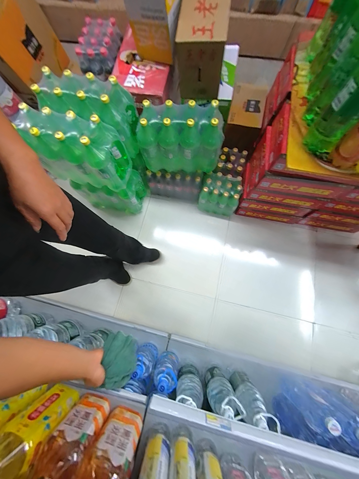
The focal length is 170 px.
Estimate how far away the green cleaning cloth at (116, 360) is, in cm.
50.3
